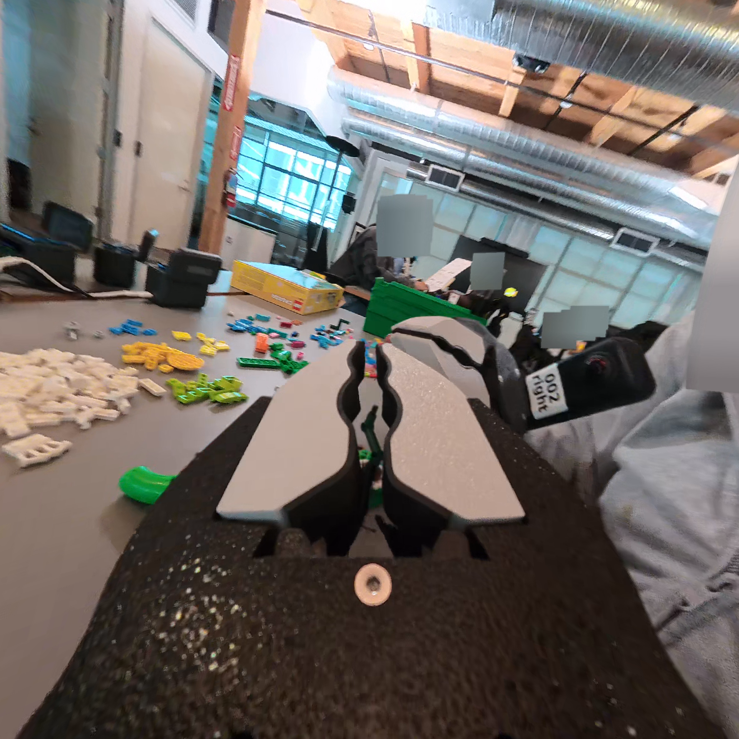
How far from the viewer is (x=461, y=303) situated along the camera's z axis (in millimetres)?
2819

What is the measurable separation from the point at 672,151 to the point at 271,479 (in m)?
6.003

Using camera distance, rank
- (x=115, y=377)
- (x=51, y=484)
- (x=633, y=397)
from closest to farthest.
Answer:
(x=51, y=484) → (x=633, y=397) → (x=115, y=377)

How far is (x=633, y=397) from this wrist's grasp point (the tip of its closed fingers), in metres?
0.177

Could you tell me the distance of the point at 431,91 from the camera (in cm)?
458.5

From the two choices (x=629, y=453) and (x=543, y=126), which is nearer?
(x=629, y=453)

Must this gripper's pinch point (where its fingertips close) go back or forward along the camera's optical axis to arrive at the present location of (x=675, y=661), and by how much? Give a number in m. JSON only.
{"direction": "forward", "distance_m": 0.023}

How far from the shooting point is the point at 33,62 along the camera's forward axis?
10.619 feet

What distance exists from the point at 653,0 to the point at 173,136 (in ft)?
15.794

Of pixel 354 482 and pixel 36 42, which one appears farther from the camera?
pixel 36 42

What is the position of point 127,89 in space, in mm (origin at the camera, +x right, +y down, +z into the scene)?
(-2583, -2985, 3310)

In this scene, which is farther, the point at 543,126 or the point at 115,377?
the point at 543,126

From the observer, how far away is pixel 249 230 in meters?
4.373

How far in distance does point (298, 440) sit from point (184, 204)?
18.934 feet

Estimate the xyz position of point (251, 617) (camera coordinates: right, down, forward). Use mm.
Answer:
(-17, 36, 45)

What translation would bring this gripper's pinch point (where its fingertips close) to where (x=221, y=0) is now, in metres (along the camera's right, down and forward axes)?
(-1.777, -4.427, 3.589)

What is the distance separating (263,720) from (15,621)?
14.7cm

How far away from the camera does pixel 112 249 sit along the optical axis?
44.3cm

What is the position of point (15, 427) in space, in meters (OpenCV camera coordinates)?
(-0.205, 0.033, 0.179)

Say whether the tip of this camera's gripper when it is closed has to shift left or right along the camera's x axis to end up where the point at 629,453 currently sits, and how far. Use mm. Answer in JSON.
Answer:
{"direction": "right", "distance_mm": 237}

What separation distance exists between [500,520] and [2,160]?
14.585ft

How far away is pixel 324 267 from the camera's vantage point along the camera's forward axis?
2546 mm

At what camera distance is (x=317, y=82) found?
419.5cm

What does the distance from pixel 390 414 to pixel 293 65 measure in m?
5.623

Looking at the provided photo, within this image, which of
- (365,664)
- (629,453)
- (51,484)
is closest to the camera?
(365,664)

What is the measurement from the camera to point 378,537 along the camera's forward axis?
0.203 metres

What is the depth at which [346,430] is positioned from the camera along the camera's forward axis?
0.271ft
